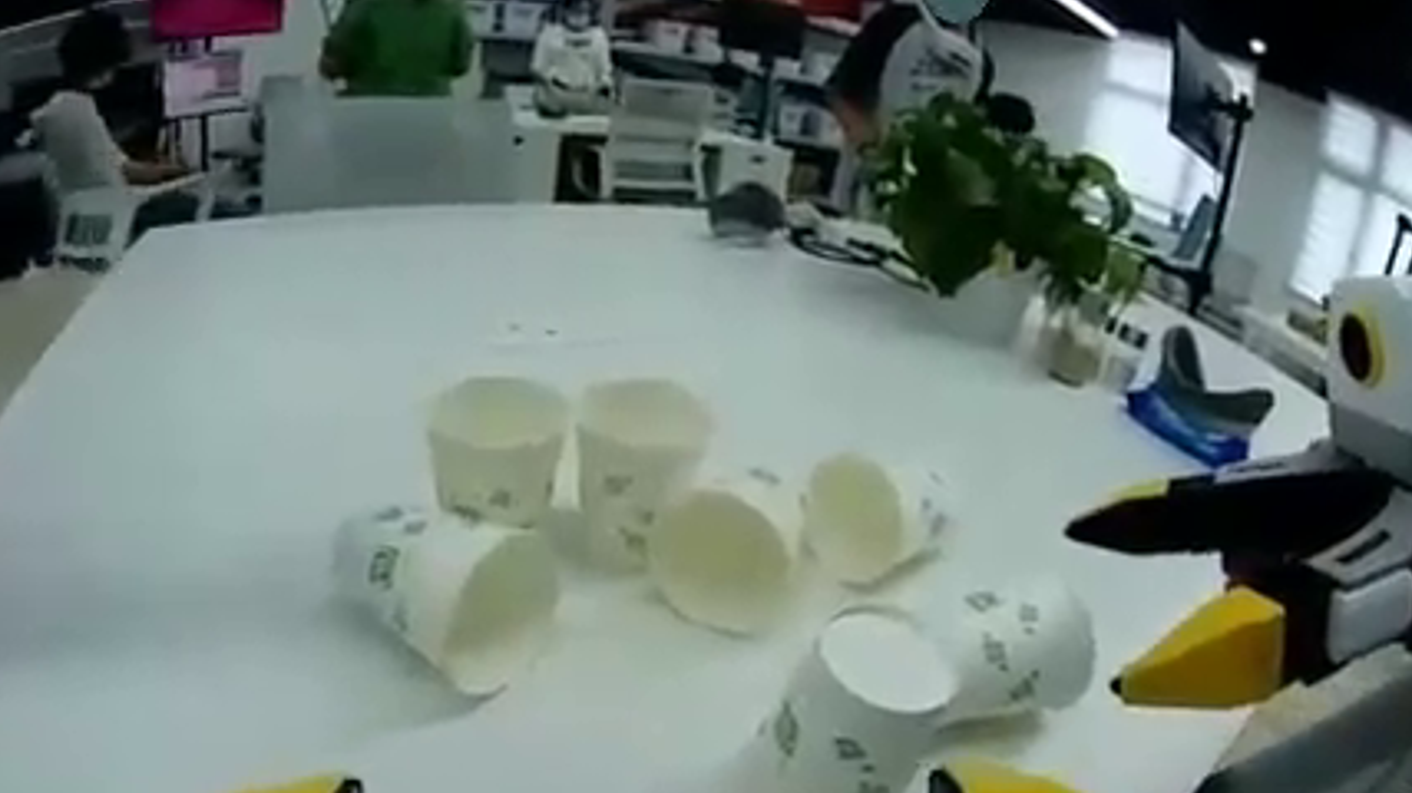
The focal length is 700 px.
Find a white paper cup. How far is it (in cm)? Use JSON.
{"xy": [467, 589], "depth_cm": 26.9}
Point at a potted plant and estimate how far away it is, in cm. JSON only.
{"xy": [996, 219], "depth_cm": 73.6}
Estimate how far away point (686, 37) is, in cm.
457.1
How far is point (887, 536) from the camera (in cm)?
36.7
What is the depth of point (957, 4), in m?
1.252
